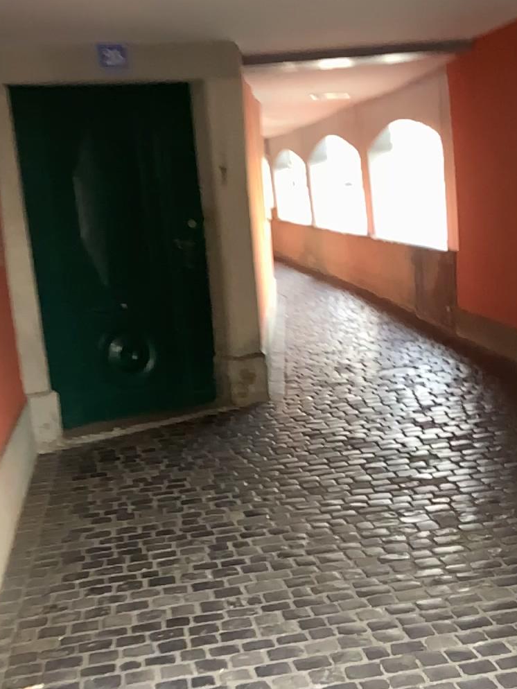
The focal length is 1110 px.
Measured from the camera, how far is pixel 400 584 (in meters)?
3.66

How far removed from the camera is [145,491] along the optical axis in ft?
16.4

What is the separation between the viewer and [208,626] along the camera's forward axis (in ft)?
11.4

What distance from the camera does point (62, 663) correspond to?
10.8ft

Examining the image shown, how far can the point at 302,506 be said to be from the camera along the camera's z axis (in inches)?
180

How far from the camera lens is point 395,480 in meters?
4.81
